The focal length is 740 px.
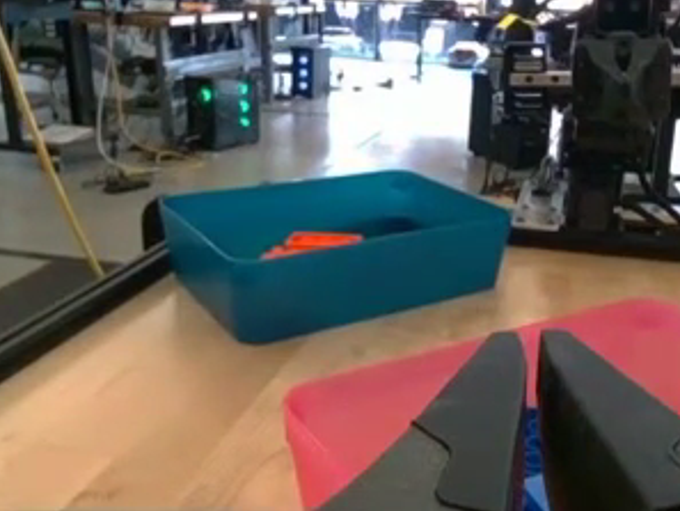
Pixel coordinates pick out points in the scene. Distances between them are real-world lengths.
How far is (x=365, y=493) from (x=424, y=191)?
67.9 cm

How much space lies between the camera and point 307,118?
5361 mm

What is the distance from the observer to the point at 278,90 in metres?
5.538

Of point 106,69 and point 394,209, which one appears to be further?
point 106,69

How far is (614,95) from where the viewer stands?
509mm

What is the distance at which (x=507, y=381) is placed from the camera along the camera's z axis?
8.5 cm

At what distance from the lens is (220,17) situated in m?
4.755

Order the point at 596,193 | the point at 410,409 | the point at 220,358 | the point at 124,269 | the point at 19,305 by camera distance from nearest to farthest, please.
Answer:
the point at 410,409 < the point at 220,358 < the point at 124,269 < the point at 596,193 < the point at 19,305

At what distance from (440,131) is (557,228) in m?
4.395

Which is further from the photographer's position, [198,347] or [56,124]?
[56,124]

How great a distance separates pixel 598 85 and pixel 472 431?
0.506 metres

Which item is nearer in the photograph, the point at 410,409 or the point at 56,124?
the point at 410,409

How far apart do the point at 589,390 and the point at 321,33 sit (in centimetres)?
528.8

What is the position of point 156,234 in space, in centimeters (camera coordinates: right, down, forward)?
(-17.3, -2.0, 75.7)

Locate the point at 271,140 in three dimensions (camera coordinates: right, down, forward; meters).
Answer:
(-0.423, -0.746, 4.967)

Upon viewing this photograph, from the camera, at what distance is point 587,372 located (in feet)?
0.282

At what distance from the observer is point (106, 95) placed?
478.5cm

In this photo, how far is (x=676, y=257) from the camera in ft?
2.274

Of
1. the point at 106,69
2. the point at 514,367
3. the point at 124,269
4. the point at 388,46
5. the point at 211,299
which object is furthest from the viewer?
the point at 388,46

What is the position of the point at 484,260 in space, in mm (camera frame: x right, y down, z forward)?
(123, 4, 616)

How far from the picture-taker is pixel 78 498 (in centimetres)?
38.9

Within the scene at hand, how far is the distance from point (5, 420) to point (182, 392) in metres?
0.095

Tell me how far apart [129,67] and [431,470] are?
202.66 inches
